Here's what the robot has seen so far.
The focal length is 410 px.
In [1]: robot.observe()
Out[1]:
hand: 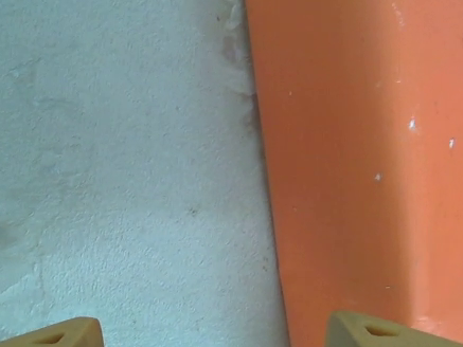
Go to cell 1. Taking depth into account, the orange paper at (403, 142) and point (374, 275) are 4.1 cm apart.
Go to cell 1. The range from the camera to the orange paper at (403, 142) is 12.1 cm.
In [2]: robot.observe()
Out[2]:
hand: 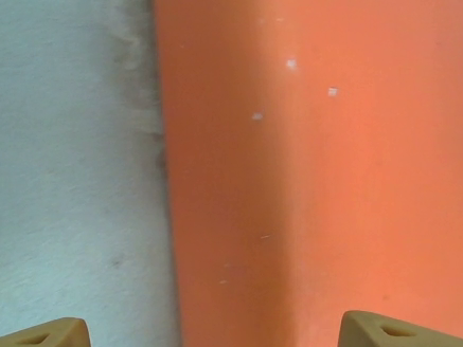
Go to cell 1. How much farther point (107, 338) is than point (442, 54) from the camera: 2.1 cm.
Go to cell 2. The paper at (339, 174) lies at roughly 13.0 cm from the camera.
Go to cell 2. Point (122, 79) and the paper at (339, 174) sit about 9.5 cm from each other.
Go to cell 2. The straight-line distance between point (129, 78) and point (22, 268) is 8.4 cm.
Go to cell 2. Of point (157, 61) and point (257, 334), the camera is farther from point (157, 61).
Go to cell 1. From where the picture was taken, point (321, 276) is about 15.1 cm away.
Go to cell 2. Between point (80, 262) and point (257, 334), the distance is 7.2 cm.
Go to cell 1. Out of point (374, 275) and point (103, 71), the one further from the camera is point (103, 71).
